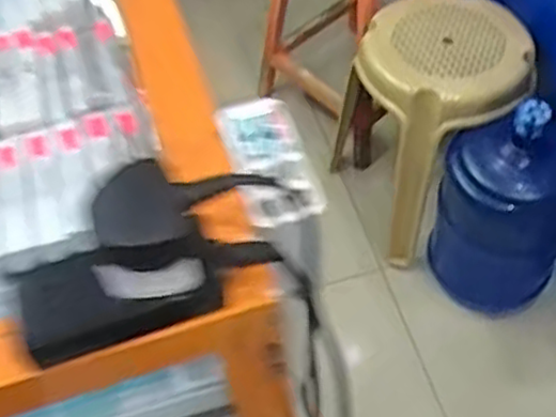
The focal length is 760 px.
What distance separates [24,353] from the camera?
14.41 inches

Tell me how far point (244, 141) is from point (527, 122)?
0.985 m

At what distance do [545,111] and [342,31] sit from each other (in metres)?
0.978

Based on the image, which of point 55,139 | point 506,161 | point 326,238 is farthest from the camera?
point 326,238

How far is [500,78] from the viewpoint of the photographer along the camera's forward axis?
4.705 ft

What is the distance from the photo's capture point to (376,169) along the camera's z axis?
74.95 inches

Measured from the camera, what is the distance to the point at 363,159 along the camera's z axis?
6.156 feet

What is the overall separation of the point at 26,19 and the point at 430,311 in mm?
1265

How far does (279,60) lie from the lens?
1.999m

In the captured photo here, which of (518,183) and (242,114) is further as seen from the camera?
(518,183)

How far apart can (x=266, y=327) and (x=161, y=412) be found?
10.9 centimetres

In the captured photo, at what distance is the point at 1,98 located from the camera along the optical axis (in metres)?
0.574

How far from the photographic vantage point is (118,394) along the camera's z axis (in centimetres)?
44.7

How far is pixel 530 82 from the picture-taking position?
1.474 m

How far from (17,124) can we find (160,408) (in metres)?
0.246

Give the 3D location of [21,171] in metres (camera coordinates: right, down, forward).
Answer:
(-0.182, -0.026, 0.543)

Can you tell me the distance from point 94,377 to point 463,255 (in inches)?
49.50

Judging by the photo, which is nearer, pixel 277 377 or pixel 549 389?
pixel 277 377

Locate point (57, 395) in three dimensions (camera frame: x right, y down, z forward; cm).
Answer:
(-10.9, 9.2, 38.0)

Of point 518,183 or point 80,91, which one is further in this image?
point 518,183

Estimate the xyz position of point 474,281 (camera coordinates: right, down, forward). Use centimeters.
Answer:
(40.5, 15.1, 157.8)

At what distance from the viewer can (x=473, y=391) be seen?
1623 mm

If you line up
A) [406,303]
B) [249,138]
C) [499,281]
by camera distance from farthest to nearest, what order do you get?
[406,303]
[499,281]
[249,138]
